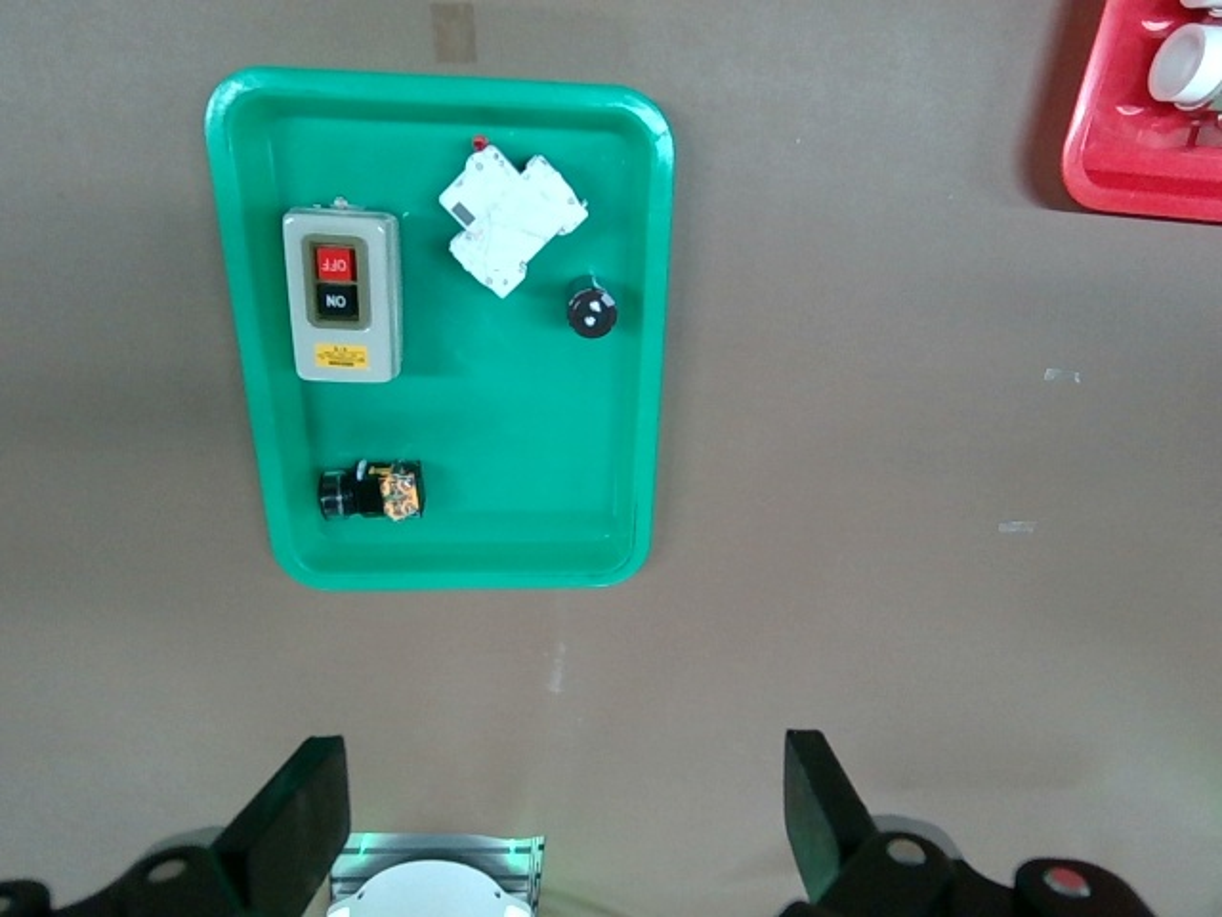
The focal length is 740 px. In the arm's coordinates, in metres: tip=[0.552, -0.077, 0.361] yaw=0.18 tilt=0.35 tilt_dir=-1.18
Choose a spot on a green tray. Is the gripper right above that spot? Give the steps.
Green tray: at (527, 419)
Spot straight below the gripper: (557, 333)
Error right in the picture: about -0.024 m
Error up in the picture: about -0.060 m
Picture right, in the arm's axes = (cos(yaw), sin(yaw)) = (cos(0.18), sin(0.18)) = (0.984, 0.179)
Picture up, in the arm's axes = (-sin(yaw), cos(yaw)) = (-0.179, 0.984)
Move = error right * picture right + error up * picture up = -0.024 * (0.984, 0.179) + (-0.060) * (-0.179, 0.984) = (-0.013, -0.063) m
Target = tip + move = (0.552, -0.077) + (-0.013, -0.063) = (0.539, -0.140) m
Length of the move = sqrt((-0.013)^2 + (-0.063)^2) = 0.064 m
Lined up (within 0.02 m)? 0.064 >= 0.02, so no
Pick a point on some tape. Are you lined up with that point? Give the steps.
Tape: at (461, 37)
Spot straight below the gripper: (557, 333)
Error right in the picture: about -0.046 m
Error up in the picture: about 0.175 m
Picture right, in the arm's axes = (cos(yaw), sin(yaw)) = (cos(0.18), sin(0.18)) = (0.984, 0.179)
Picture up, in the arm's axes = (-sin(yaw), cos(yaw)) = (-0.179, 0.984)
Move = error right * picture right + error up * picture up = -0.046 * (0.984, 0.179) + 0.175 * (-0.179, 0.984) = (-0.077, 0.164) m
Target = tip + move = (0.552, -0.077) + (-0.077, 0.164) = (0.475, 0.087) m
Length of the move = sqrt((-0.077)^2 + 0.164^2) = 0.181 m
Lined up (within 0.02 m)? 0.181 >= 0.02, so no
